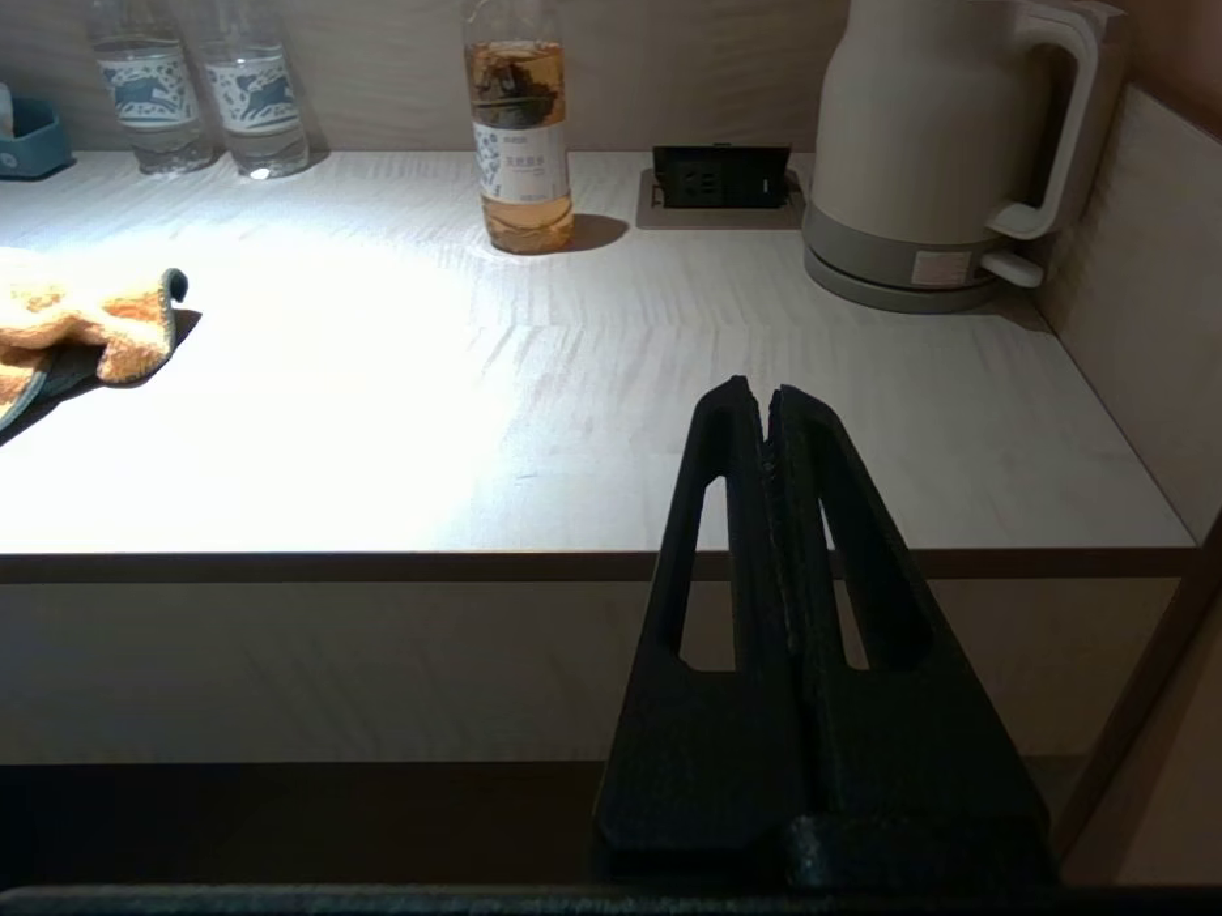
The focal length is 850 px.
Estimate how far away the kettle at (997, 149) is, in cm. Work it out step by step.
True size ≈ 16.8 cm
Opposite edges: (820, 117), (1094, 167)
Size in pixels = √((1094 − 820)² + (167 − 117)²) = 279 px
Distance from the camera = focal length × true size ÷ size in pixels = 850 × 16.8 ÷ 279 = 51.2 cm
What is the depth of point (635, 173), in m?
0.743
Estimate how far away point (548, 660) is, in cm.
41.7
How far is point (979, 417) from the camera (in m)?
0.466
